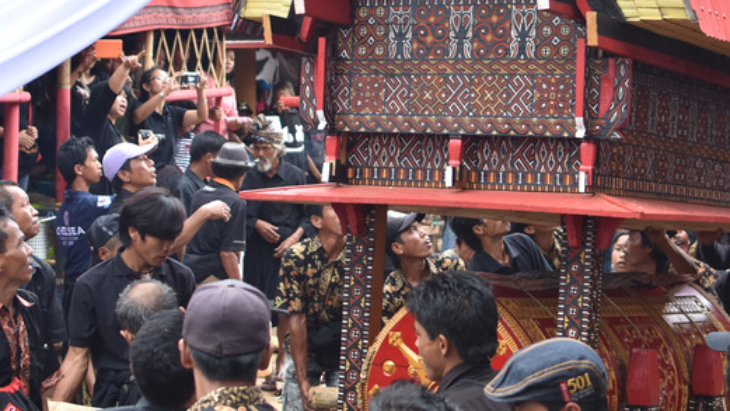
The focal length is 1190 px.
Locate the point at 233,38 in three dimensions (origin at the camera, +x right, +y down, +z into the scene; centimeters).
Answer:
(-169, -214, 1520)

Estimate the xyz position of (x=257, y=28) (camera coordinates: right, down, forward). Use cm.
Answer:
(-54, -89, 596)

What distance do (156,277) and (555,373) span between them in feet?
10.6

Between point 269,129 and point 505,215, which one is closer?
point 505,215

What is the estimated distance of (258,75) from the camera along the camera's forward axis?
56.4 ft

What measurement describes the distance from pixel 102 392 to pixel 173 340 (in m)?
2.10

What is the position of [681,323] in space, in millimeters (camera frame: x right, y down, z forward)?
(1841, 684, 6949)

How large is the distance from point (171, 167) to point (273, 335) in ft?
6.00

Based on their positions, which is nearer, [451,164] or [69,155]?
[451,164]

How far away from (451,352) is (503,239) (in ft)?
12.9

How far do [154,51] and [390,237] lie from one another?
22.7 ft

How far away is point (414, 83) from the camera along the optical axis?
5572 millimetres

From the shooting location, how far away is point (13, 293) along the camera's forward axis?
17.0 ft

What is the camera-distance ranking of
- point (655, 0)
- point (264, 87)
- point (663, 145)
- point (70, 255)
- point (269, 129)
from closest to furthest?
point (655, 0), point (663, 145), point (70, 255), point (269, 129), point (264, 87)

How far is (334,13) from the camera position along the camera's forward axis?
18.3 ft

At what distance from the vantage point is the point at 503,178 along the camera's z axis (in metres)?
5.50

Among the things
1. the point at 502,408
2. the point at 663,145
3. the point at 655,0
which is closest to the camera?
the point at 502,408

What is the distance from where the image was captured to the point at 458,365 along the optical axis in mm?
4229

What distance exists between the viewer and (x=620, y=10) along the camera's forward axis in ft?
16.3

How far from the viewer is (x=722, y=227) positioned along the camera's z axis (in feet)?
24.8

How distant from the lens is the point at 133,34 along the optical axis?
12.8 metres

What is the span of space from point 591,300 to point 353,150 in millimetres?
1359

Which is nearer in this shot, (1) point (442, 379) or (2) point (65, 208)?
(1) point (442, 379)
